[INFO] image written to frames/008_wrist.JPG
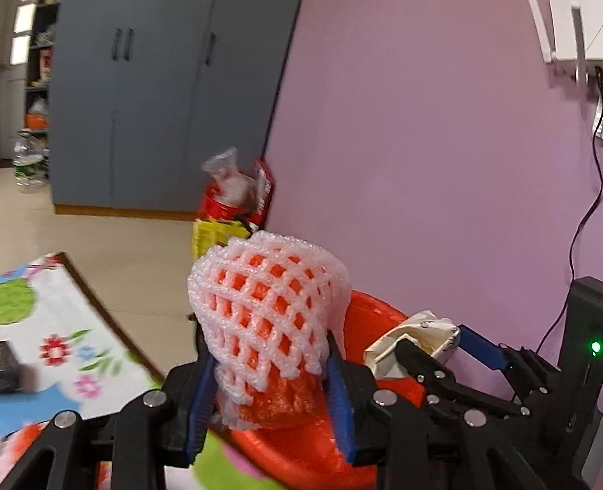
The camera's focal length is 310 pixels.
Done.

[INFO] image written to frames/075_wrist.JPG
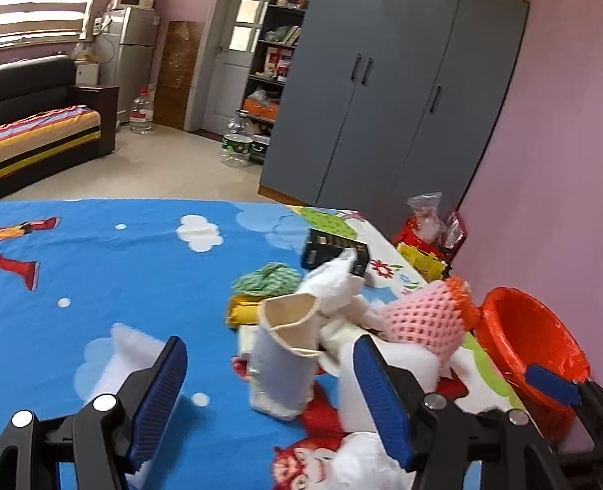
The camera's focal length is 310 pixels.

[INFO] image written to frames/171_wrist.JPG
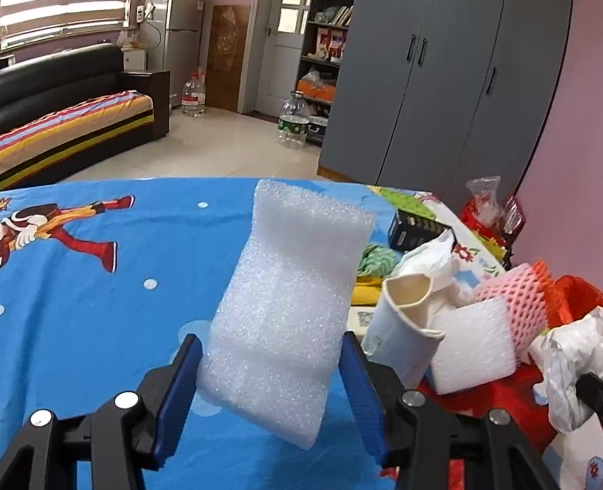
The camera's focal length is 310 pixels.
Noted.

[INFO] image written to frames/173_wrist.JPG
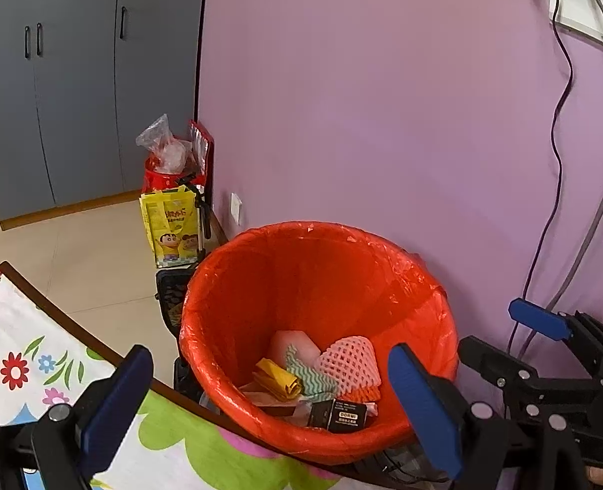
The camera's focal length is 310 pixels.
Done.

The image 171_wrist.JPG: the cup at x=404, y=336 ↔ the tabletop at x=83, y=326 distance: 24.5 centimetres
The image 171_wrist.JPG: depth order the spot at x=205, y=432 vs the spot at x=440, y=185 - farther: The spot at x=440, y=185
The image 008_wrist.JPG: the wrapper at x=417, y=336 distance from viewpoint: 18.9 centimetres
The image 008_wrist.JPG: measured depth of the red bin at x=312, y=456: 24.1 centimetres
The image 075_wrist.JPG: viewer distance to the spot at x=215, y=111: 301.0 centimetres
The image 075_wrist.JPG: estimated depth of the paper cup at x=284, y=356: 17.6 centimetres
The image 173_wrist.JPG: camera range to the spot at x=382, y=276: 35.9 centimetres
